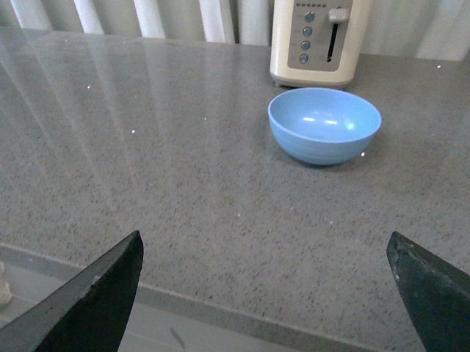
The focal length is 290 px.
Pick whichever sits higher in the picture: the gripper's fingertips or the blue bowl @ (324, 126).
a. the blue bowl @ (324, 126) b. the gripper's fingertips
a. the blue bowl @ (324, 126)
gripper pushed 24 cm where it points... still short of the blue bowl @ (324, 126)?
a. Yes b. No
a. Yes
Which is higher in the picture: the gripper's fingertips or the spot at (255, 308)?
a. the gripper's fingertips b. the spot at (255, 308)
a. the gripper's fingertips
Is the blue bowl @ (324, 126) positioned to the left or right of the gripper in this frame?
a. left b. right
b. right
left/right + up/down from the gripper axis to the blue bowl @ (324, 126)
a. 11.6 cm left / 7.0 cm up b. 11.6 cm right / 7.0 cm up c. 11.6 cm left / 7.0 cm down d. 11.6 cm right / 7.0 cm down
d. 11.6 cm right / 7.0 cm down
